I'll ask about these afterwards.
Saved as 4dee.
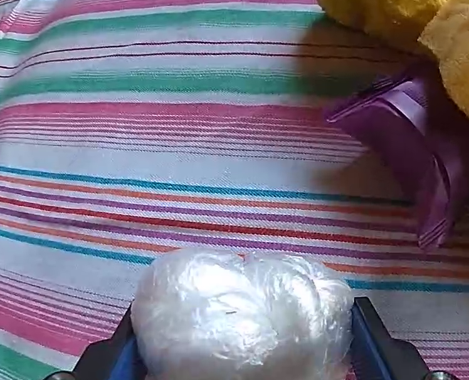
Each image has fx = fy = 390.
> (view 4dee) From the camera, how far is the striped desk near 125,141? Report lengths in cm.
About 16cm
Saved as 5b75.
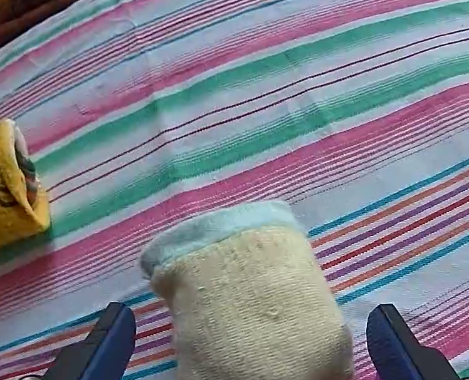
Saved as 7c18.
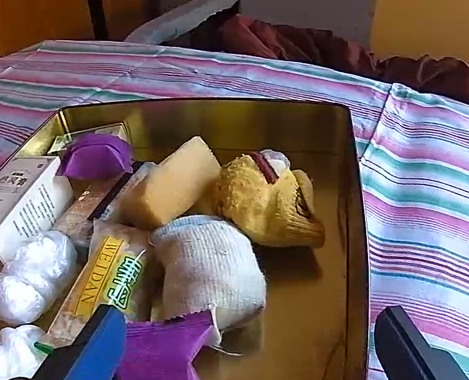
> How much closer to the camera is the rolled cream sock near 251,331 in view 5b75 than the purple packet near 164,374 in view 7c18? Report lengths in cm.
5cm
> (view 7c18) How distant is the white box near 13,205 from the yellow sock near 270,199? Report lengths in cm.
About 17cm
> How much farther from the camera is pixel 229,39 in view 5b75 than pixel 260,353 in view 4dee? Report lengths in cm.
11cm
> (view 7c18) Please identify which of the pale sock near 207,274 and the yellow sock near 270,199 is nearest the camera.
The pale sock
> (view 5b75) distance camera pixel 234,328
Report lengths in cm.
About 10cm
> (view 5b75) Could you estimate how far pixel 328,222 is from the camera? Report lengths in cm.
About 14cm
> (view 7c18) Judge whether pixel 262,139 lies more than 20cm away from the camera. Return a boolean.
True
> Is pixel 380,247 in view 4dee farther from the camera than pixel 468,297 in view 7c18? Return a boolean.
False
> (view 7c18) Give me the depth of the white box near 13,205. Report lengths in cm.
About 23cm
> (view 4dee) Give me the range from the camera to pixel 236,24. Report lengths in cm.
About 18cm
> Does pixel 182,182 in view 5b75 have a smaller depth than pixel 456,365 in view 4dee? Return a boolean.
False
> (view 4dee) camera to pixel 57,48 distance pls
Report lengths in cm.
About 20cm
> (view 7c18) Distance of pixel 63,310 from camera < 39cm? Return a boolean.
True
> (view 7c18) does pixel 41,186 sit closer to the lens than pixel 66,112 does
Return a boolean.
True
